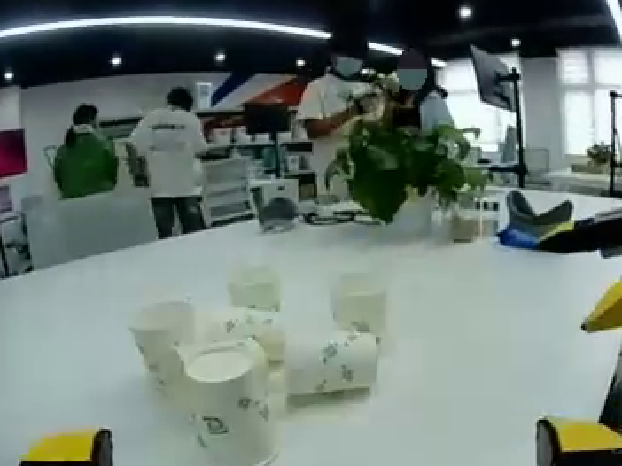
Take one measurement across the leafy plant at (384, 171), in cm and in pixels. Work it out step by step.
Actual span ≈ 40.1 cm
Edges: (328, 168), (484, 178)
Span in the image = √((484 − 328)² + (178 − 168)²) = 156 px
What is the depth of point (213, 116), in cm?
548.0
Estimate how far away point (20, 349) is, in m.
0.437
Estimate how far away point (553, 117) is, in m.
4.695
